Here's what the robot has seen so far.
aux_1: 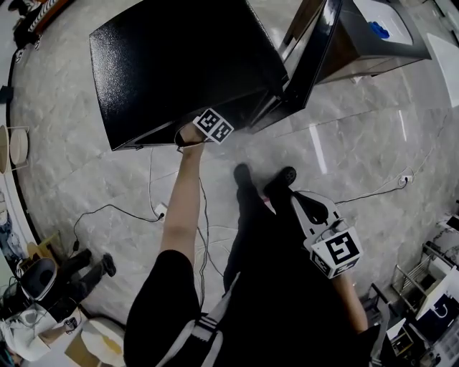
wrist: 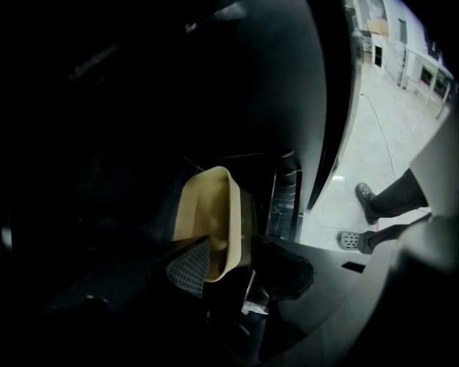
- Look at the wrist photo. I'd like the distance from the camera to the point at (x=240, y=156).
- 23.5 cm
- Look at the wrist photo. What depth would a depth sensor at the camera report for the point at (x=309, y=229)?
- 57.9 cm
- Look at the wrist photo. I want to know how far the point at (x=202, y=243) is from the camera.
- 8.0 cm
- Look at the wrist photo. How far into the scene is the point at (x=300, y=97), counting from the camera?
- 9.1 cm
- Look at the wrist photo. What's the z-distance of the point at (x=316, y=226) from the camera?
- 56.6 cm
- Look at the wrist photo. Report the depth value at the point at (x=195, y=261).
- 7.0 cm
